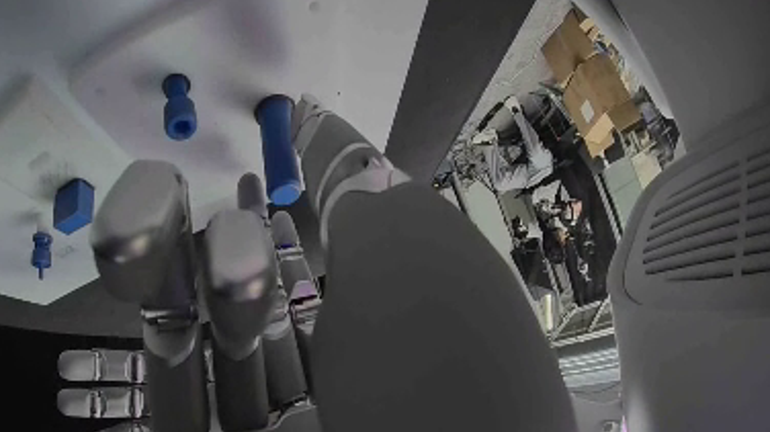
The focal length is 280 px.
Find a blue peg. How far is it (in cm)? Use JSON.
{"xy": [179, 107], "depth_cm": 8.6}
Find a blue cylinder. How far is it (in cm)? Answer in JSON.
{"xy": [281, 148], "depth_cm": 11.9}
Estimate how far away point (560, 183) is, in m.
2.197
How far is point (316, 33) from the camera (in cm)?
10.7
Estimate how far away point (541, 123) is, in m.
2.272
